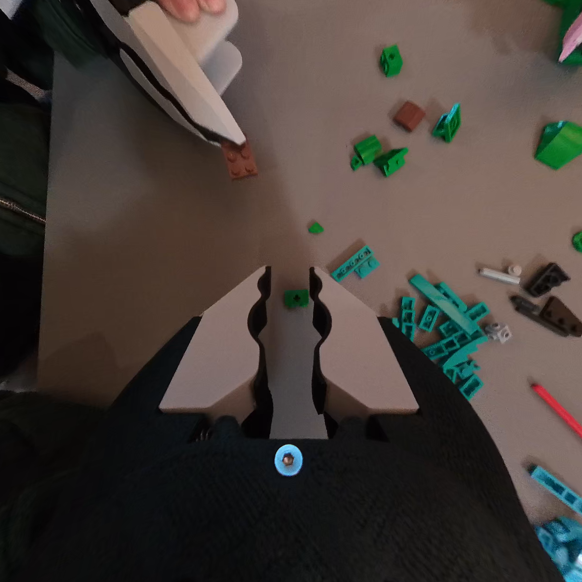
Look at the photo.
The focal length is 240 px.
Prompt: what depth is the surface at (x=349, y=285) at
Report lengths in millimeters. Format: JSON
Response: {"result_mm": 171}

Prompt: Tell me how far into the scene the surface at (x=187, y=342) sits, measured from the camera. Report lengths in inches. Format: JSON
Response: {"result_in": 3.3}

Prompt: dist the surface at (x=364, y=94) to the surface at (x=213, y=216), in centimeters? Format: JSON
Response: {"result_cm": 14.6}

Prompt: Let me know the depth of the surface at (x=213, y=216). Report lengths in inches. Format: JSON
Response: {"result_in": 7.3}

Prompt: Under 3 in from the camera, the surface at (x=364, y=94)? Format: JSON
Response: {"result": false}

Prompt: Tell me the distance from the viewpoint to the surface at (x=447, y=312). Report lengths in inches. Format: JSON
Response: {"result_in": 6.1}

